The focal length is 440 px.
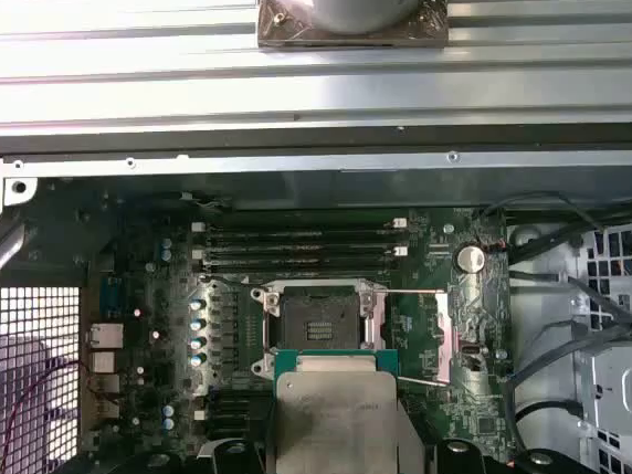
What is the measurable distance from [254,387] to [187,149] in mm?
200

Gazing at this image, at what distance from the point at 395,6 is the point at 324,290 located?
225mm

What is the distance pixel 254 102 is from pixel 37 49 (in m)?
0.19

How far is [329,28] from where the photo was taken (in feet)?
1.17

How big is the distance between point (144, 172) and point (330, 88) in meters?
0.22

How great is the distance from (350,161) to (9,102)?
12.90 inches

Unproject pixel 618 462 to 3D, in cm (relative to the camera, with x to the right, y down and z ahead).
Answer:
(21.0, 15.7, 30.1)

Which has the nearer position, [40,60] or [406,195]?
[406,195]

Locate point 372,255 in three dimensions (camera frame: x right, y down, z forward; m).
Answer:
(0.042, 0.014, 0.329)

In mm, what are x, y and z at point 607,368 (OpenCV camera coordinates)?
(163, 74, 243)

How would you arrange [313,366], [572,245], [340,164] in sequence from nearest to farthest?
1. [313,366]
2. [340,164]
3. [572,245]

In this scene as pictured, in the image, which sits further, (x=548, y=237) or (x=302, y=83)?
(x=302, y=83)

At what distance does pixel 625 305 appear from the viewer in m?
0.29

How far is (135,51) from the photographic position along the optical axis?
37.1 centimetres

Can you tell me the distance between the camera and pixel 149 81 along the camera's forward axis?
368mm

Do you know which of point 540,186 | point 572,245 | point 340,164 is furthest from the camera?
point 572,245

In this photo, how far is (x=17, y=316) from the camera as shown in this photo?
23.2 centimetres

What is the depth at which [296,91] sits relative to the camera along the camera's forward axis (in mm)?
366

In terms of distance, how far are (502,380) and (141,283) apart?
279mm

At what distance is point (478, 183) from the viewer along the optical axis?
0.869 ft

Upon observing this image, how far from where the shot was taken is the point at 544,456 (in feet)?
0.35

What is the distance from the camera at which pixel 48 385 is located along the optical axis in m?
0.26

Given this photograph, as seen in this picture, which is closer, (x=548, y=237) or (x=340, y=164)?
(x=340, y=164)
